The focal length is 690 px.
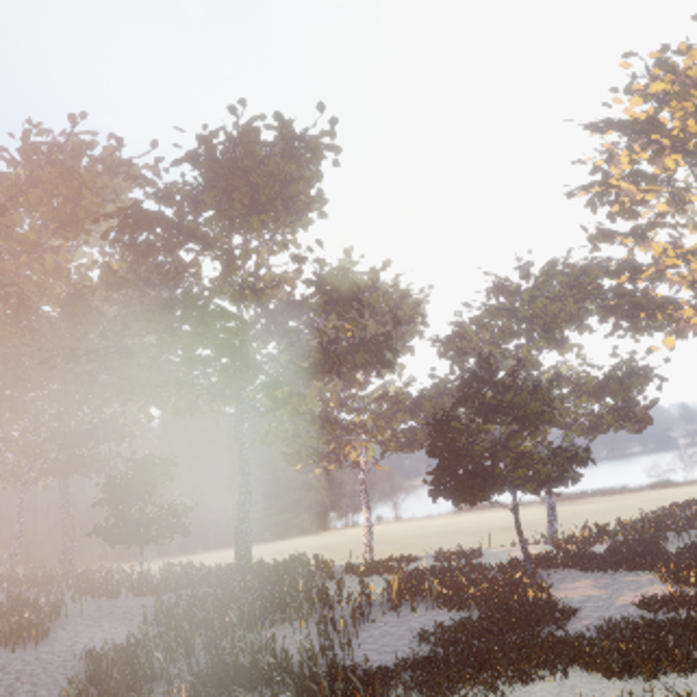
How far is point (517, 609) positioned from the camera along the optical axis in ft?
78.5

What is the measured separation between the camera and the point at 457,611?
84.1 ft

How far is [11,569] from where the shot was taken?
53341mm

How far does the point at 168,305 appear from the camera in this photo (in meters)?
31.9

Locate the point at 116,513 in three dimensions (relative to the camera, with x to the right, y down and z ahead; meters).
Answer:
(-14.36, 9.96, 42.97)

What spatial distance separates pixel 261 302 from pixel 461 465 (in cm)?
1381

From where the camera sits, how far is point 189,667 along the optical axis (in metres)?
20.6

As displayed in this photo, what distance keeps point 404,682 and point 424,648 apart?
11.8 feet

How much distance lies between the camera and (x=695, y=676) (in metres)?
16.2

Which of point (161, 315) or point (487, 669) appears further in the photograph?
point (161, 315)

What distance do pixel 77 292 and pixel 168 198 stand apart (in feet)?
41.6

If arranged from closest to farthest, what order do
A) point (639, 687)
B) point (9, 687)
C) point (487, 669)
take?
point (639, 687)
point (487, 669)
point (9, 687)

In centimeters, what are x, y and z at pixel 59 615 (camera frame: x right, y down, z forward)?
(-1446, 1314, 3513)

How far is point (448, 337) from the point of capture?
2058 inches

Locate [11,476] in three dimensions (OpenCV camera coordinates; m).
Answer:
(-28.58, 10.63, 58.51)

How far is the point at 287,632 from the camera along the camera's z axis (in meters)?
25.7

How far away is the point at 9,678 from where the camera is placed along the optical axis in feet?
80.3

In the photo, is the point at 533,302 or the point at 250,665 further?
the point at 533,302

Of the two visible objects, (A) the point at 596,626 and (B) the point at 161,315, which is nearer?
(A) the point at 596,626

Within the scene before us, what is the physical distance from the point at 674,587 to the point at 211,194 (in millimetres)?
28117

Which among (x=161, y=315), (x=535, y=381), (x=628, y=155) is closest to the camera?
(x=535, y=381)

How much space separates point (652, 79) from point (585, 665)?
44.0 m

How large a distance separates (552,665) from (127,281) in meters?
33.0
